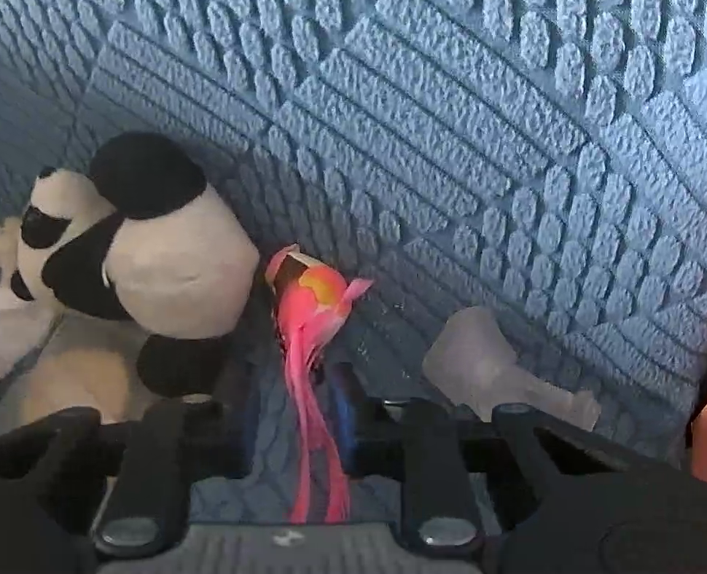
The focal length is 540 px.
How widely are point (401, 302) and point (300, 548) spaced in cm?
13.5

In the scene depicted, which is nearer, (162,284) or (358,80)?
(358,80)

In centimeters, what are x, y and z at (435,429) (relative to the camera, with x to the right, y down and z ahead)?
(1.4, 2.4, 8.9)

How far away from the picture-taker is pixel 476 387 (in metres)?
0.164

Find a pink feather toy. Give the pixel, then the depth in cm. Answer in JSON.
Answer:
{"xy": [312, 299], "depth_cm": 17.1}

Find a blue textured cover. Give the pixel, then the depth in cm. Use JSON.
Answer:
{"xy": [428, 15], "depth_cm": 11.3}

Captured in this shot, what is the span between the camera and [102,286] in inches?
7.32

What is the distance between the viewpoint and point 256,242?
0.648 ft

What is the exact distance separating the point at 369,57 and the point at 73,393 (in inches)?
6.69

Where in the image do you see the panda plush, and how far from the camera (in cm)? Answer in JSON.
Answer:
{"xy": [166, 270], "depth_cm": 17.5}

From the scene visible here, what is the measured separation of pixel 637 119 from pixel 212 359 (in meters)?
0.160

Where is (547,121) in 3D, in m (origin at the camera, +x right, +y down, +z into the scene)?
(0.048, -0.039, 0.121)

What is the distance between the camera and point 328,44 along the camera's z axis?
0.424 ft

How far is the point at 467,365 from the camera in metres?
0.167

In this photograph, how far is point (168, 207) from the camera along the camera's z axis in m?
0.172

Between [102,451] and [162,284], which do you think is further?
[162,284]

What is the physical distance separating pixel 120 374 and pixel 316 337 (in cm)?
9.8

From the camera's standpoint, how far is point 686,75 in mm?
96

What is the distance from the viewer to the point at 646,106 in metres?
0.106

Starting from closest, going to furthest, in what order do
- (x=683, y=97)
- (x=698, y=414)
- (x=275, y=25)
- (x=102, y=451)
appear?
(x=102, y=451) < (x=683, y=97) < (x=275, y=25) < (x=698, y=414)
